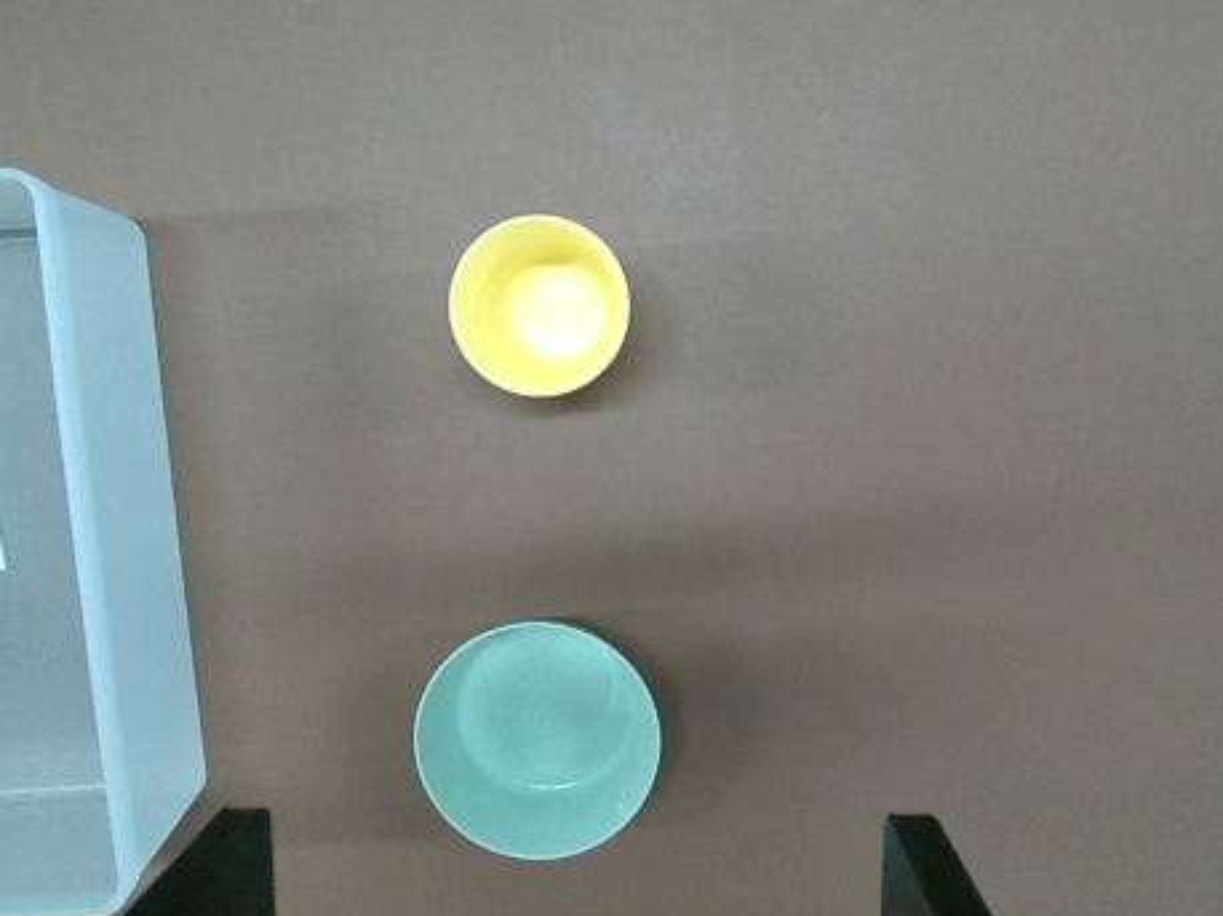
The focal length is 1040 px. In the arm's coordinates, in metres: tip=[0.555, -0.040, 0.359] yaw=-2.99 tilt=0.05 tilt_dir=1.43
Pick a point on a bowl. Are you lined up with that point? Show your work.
Bowl: pixel (538, 719)
Where the gripper would land: (639, 465)
Error right in the image ≈ -0.056 m
Error up in the image ≈ -0.132 m
Image right, in the arm's axes = (cos(yaw), sin(yaw)) = (cos(-2.99), sin(-2.99)) = (-0.989, -0.151)
Image up, in the arm's axes = (-sin(yaw), cos(yaw)) = (0.151, -0.989)
Move = error right × image right + error up × image up = -0.056 × (-0.989, -0.151) + (-0.132) × (0.151, -0.989) = (0.035, 0.139) m
New position = tip + move = (0.555, -0.040) + (0.035, 0.139) = (0.590, 0.099) m
Length of the move = √(0.035² + 0.139²) = 0.143 m
Lined up (within 0.02 m)? 0.143 ≥ 0.02, so no
